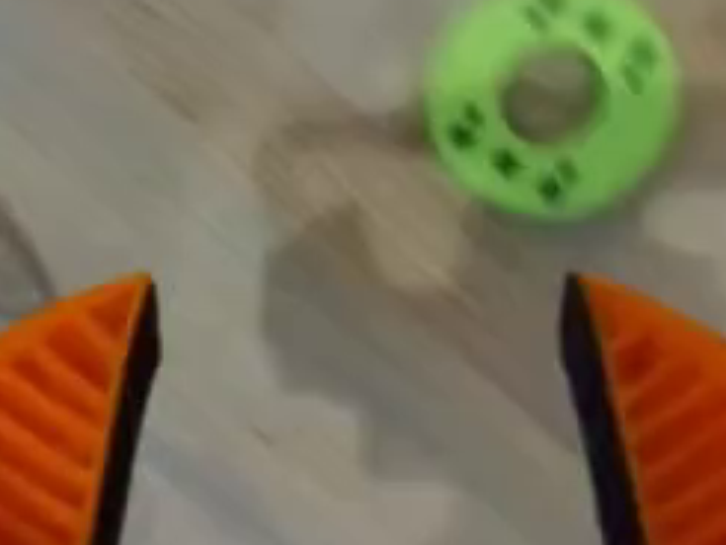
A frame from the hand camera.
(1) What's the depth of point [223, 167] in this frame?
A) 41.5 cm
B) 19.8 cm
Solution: A
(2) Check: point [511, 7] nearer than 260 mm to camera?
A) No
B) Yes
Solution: A
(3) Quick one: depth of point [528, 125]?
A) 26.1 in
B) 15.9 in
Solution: B
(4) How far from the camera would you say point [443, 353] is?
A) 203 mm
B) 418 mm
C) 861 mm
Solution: B
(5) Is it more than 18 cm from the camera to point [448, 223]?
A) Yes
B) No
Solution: A
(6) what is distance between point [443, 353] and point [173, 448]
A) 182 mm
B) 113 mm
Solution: B
